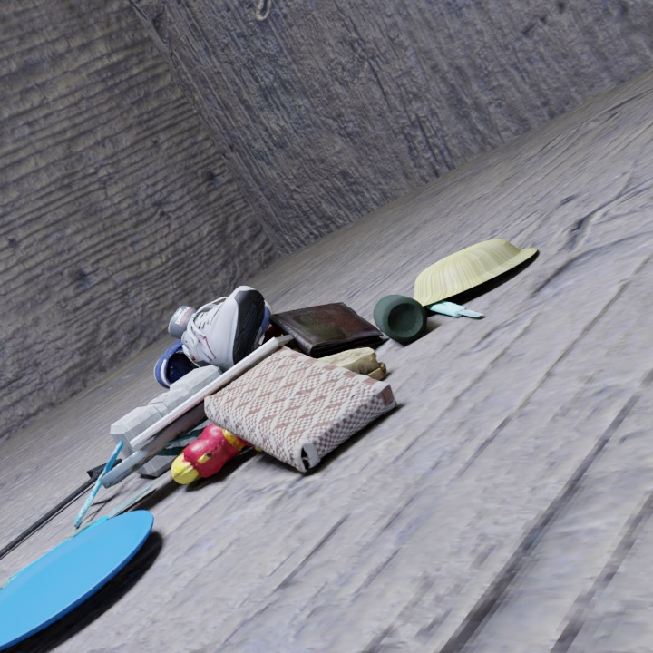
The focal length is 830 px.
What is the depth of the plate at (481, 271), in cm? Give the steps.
Edges: (418, 301), (535, 248)
Real span across the view: about 17.1 cm
Span in the image = sqrt((535 - 418)^2 + (301 - 248)^2) = 128 px
Depth = focal length * real span / span in the image = 830 * 17.1 / 128 = 110.9 cm
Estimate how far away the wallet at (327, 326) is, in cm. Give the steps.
Edges: (271, 317), (382, 340)
Real span across the view: about 14.9 cm
Span in the image = sqrt((382 - 271)^2 + (340 - 317)^2) = 113 px
Depth = focal length * real span / span in the image = 830 * 14.9 / 113 = 109.4 cm
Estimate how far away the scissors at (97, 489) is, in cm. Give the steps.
Edges: (122, 440), (75, 527)
Real span across the view: about 13.2 cm
Span in the image = sqrt((122 - 75)^2 + (527 - 440)^2) = 99 px
Depth = focal length * real span / span in the image = 830 * 13.2 / 99 = 110.7 cm
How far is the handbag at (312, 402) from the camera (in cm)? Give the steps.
Edges: (205, 412), (395, 400)
Real span across the view: about 19.4 cm
Span in the image = sqrt((395 - 205)^2 + (412 - 400)^2) = 190 px
Depth = focal length * real span / span in the image = 830 * 19.4 / 190 = 84.7 cm
